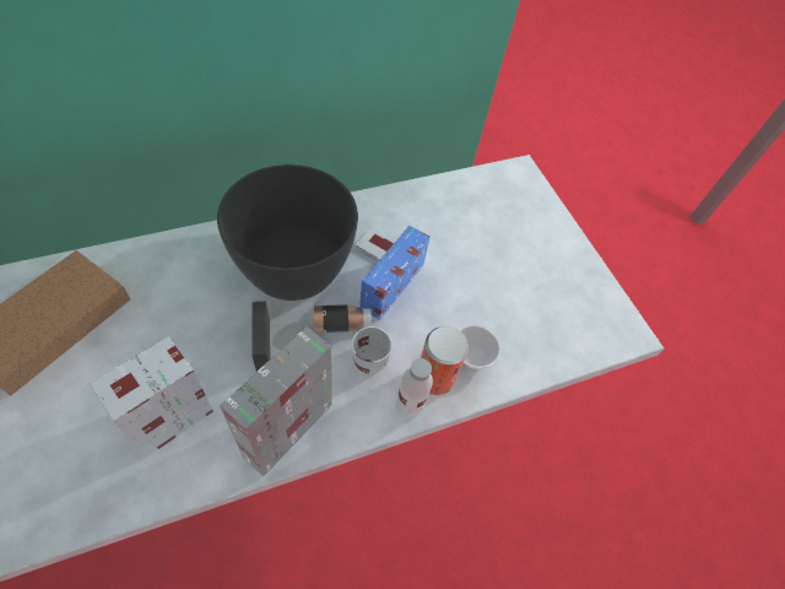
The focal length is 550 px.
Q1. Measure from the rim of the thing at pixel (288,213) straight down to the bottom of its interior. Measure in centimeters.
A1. 13.0 centimeters.

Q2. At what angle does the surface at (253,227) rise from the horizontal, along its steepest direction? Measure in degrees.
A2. 72 deg.

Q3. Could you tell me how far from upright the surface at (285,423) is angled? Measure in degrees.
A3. 0 deg.

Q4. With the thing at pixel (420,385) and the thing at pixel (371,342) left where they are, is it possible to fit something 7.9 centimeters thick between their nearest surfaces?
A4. No.

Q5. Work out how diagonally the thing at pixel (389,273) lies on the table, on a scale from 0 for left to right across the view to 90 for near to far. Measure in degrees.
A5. 57 deg.

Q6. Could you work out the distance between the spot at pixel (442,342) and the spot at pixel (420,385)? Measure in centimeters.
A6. 7.6 centimeters.

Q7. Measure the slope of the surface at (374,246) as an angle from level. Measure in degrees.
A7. 1 deg.

